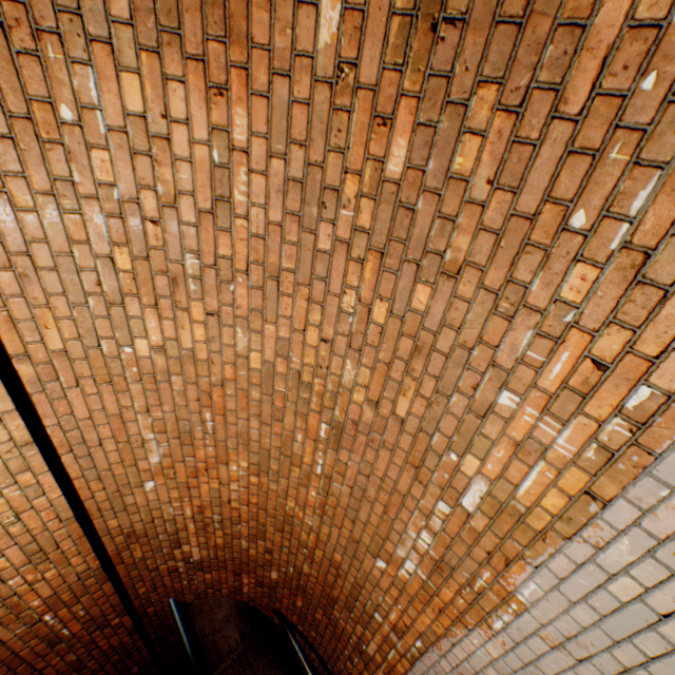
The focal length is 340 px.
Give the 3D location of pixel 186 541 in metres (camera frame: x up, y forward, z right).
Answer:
(-2.25, 3.72, -1.67)

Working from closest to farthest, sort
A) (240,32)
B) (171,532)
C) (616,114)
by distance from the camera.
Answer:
(616,114)
(240,32)
(171,532)

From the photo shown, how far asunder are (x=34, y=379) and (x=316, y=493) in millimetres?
2178

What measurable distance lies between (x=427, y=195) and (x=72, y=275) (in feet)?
6.33

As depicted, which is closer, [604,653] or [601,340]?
[601,340]

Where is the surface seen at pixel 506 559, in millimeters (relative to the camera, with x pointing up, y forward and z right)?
(-1215, 1848, 927)

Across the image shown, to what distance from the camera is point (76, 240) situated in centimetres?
178

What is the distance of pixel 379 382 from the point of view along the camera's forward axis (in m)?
2.03

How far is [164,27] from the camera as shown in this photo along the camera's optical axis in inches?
53.9

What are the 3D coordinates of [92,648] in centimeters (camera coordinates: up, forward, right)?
(-357, 388, -282)

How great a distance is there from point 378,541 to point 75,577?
284cm

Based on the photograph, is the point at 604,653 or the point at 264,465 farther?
the point at 264,465

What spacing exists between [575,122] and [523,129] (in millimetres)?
152

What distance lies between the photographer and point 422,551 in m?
2.36

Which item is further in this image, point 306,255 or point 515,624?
point 515,624

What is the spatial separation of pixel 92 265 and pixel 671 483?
110 inches

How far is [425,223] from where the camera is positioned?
59.1 inches

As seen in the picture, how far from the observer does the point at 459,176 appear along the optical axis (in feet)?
4.45

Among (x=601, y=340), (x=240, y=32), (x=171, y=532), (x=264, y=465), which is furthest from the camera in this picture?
(x=171, y=532)

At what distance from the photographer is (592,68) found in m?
1.03

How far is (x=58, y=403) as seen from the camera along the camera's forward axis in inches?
89.8

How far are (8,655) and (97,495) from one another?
202cm

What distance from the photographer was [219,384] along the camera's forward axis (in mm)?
2455
